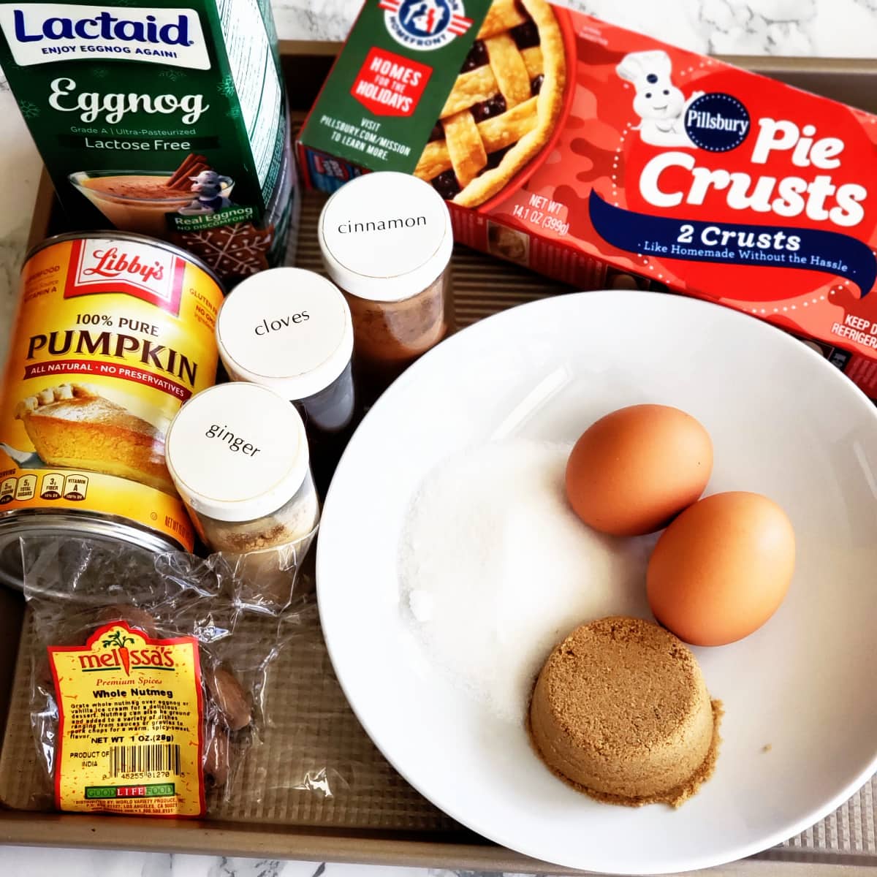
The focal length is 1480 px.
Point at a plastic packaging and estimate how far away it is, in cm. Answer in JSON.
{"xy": [231, 642], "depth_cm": 53.2}
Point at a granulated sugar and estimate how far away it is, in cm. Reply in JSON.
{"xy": [508, 569], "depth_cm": 52.6}
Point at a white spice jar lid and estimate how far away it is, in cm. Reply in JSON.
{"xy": [237, 452], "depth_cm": 48.5}
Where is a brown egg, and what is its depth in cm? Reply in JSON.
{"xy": [722, 568], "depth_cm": 48.8}
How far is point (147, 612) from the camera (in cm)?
51.8
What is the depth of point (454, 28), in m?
0.598
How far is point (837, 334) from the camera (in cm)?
54.6
